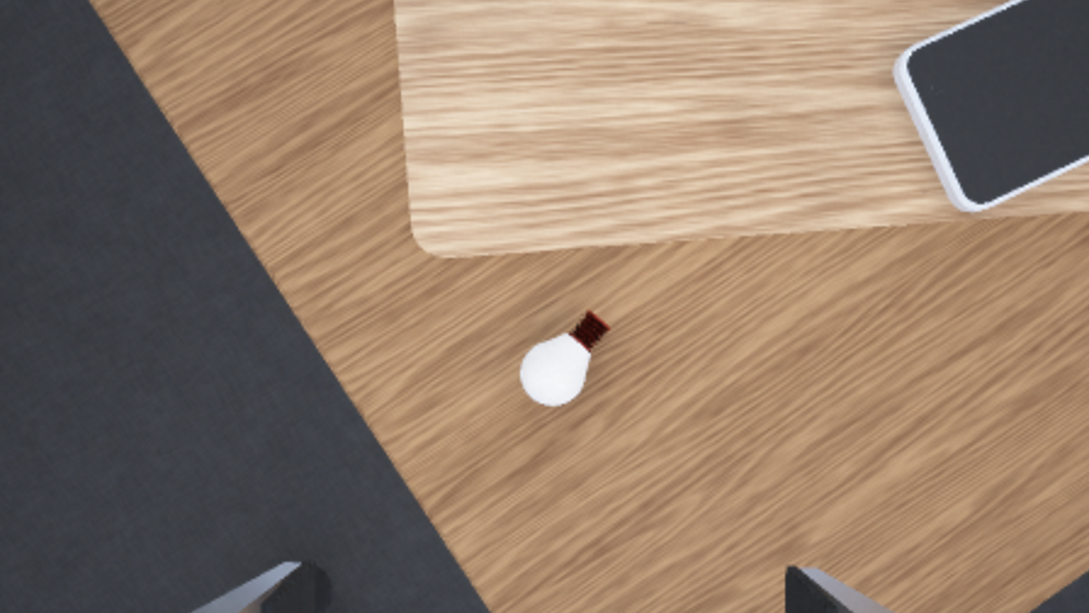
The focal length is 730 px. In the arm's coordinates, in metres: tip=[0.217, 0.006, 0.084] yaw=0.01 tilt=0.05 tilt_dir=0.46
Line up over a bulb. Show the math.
Bulb: pixel (562, 363)
Going straight down, the gripper lands at: (538, 474)
Gap right in the image ≈ 0.007 m
Gap up in the image ≈ 0.044 m
Image right, in the arm's axes = (cos(yaw), sin(yaw)) = (cos(0.01), sin(0.01)) = (1.000, 0.010)
Image up, in the arm's axes = (-sin(yaw), cos(yaw)) = (-0.010, 1.000)
Move = gap right × image right + gap up × image up = 0.007 × (1.000, 0.010) + 0.044 × (-0.010, 1.000) = (0.007, 0.044) m
Goal = tip + move = (0.217, 0.006) + (0.007, 0.044) = (0.224, 0.050) m
Length of the move = √(0.007² + 0.044²) = 0.045 m
Lined up to begin with (within 0.02 m)? 0.045 ≥ 0.02, so no
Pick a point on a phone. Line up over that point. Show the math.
Phone: pixel (1051, 74)
Going straight down, the gripper lands at: (538, 474)
Gap right in the image ≈ 0.199 m
Gap up in the image ≈ 0.159 m
Image right, in the arm's axes = (cos(yaw), sin(yaw)) = (cos(0.01), sin(0.01)) = (1.000, 0.010)
Image up, in the arm's axes = (-sin(yaw), cos(yaw)) = (-0.010, 1.000)
Move = gap right × image right + gap up × image up = 0.199 × (1.000, 0.010) + 0.159 × (-0.010, 1.000) = (0.197, 0.161) m
Goal = tip + move = (0.217, 0.006) + (0.197, 0.161) = (0.414, 0.167) m
Length of the move = √(0.197² + 0.161²) = 0.254 m
Lined up to begin with (within 0.02 m)? 0.254 ≥ 0.02, so no
